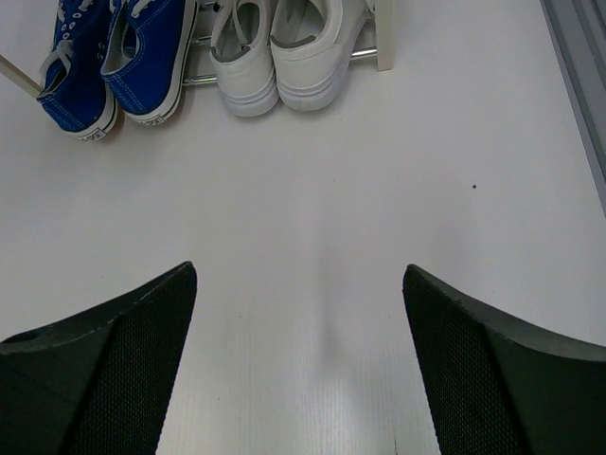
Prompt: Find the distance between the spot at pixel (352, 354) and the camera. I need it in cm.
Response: 33.6 centimeters

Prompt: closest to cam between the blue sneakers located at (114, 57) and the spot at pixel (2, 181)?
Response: The blue sneakers located at (114, 57)

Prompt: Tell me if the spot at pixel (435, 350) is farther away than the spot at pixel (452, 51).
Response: Nope

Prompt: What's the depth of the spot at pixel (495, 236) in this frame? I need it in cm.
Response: 34.8 centimeters

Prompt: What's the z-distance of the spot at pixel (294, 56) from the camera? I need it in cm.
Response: 35.9 centimeters

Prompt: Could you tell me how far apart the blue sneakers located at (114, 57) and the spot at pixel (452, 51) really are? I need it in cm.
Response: 37.5 centimeters

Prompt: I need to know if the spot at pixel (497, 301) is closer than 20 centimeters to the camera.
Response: Nope

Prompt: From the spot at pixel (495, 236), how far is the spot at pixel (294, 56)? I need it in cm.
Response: 25.9 centimeters

